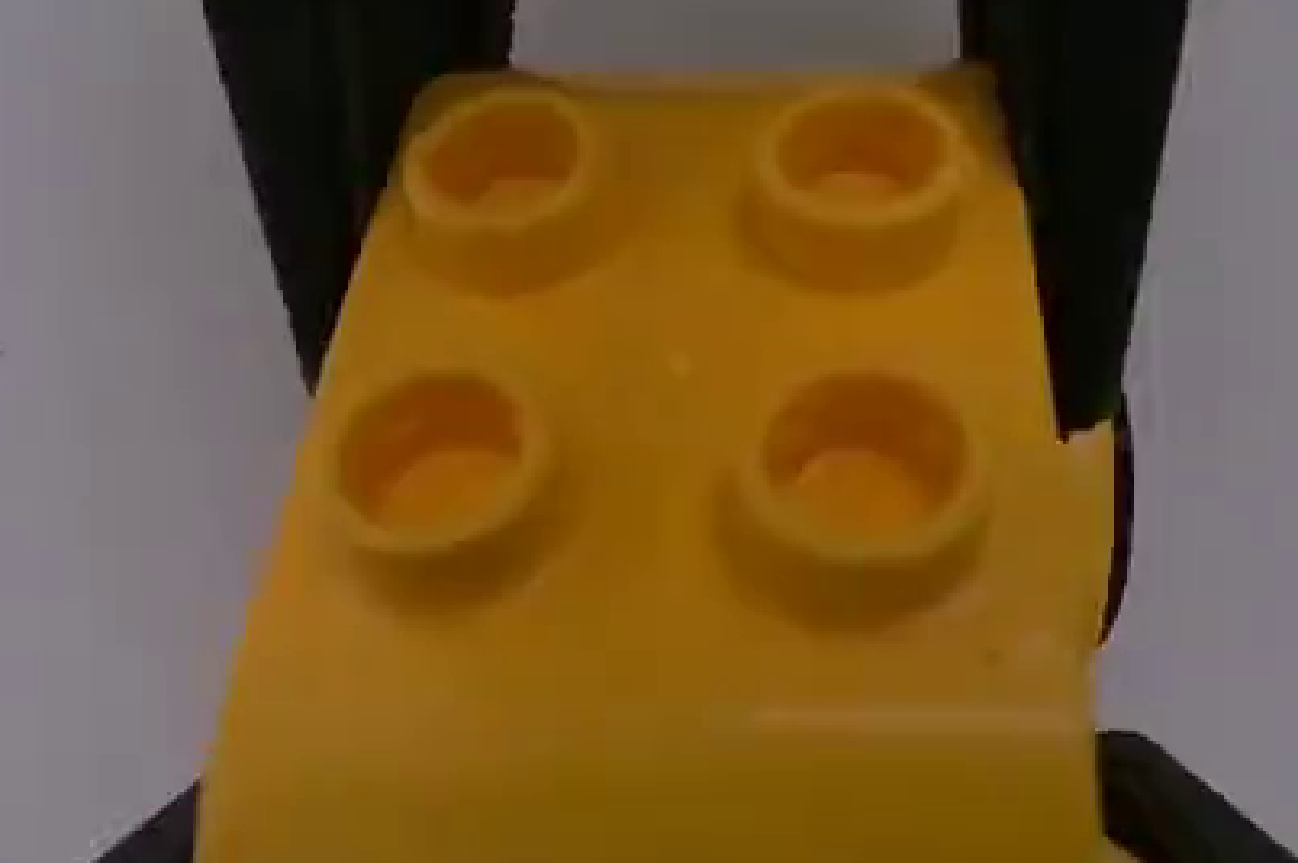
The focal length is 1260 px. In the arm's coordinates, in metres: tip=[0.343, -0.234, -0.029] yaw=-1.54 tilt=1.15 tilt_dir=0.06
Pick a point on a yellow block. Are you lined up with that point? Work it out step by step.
Yellow block: pixel (652, 774)
Spot straight below the gripper: (691, 809)
Gap right in the image ≈ 0.002 m
Gap up in the image ≈ -0.016 m, ignoring height (the point only appears above the landing spot because of the viewpoint)
Image right, in the arm's axes = (cos(yaw), sin(yaw)) = (cos(-1.54), sin(-1.54)) = (0.031, -1.000)
Image up, in the arm's axes = (-sin(yaw), cos(yaw)) = (1.000, 0.031)
Move = gap right · image right + gap up · image up = 0.002 · (0.031, -1.000) + (-0.016) · (1.000, 0.031) = (-0.016, -0.002) m
New position = tip + move = (0.343, -0.234) + (-0.016, -0.002) = (0.327, -0.236) m
Length of the move = √((-0.016)² + (-0.002)²) = 0.016 m
Lined up (within 0.02 m)? 0.016 < 0.02, so yes
